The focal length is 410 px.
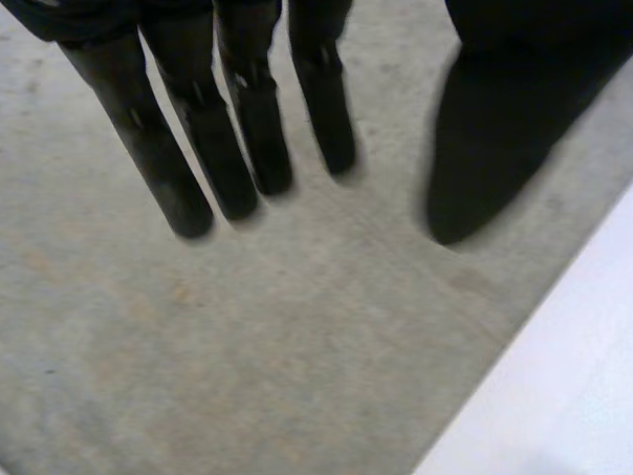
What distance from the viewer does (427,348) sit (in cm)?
58.7

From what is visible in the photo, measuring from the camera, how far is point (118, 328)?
0.56m

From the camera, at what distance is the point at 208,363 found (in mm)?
564

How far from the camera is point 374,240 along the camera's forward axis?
60.2 centimetres

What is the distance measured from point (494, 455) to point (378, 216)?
331 millimetres

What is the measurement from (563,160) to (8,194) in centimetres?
82.1

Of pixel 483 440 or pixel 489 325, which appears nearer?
pixel 483 440

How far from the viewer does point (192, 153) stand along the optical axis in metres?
0.60

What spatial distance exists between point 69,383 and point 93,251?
0.18m

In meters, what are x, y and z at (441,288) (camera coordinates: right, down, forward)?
(0.182, 0.075, 0.599)

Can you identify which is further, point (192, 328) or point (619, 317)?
point (192, 328)

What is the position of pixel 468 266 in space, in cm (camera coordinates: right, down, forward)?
(22.4, 4.3, 60.6)

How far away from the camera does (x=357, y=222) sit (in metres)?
0.60

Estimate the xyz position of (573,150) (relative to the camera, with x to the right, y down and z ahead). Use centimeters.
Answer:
(39.8, -13.5, 64.0)

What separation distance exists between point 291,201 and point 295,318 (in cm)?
16.7

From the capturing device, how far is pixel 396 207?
0.61 m

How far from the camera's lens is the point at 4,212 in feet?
1.87

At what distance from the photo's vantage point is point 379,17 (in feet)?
2.12

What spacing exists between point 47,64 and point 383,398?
689 mm

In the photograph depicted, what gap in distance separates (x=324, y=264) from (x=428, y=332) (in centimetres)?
17.8

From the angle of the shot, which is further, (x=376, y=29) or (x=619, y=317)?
(x=376, y=29)
